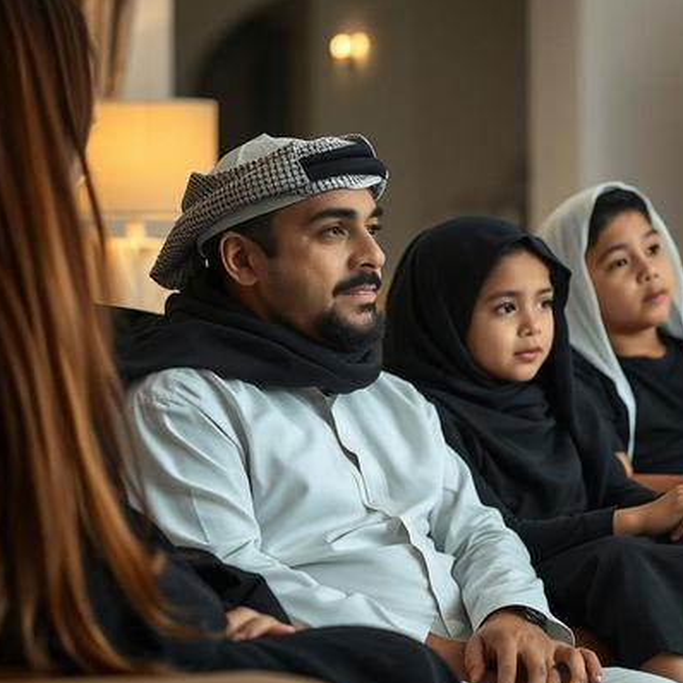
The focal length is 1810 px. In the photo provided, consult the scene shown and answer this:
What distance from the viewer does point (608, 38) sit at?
20.3ft

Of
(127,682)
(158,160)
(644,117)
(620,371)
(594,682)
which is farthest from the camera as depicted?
(644,117)

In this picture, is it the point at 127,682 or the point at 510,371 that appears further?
the point at 510,371

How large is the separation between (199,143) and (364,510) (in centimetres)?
251

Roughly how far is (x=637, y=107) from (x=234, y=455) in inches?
168

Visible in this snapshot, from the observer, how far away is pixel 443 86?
7445 mm

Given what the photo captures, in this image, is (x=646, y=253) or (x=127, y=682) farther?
(x=646, y=253)

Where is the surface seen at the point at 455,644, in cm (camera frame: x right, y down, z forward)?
(15, 39, 231)

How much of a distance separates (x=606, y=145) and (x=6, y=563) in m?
4.92

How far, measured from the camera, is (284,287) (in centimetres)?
248

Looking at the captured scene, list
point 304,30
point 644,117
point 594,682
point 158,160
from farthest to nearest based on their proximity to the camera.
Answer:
1. point 304,30
2. point 644,117
3. point 158,160
4. point 594,682

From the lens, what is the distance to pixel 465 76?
24.4 ft

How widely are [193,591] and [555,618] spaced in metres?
0.86

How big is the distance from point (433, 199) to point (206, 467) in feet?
17.5

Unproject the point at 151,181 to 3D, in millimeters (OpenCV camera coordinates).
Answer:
(-492, -416, 4733)

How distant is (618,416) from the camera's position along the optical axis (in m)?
3.29

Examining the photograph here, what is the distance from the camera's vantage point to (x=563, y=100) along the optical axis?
619 centimetres

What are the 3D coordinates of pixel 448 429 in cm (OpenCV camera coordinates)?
(16, 14, 278)

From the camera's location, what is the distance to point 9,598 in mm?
1495

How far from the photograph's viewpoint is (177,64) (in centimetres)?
820

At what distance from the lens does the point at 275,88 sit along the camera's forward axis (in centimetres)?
803

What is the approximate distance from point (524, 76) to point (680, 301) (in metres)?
4.04

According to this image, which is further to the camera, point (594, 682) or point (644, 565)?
point (644, 565)
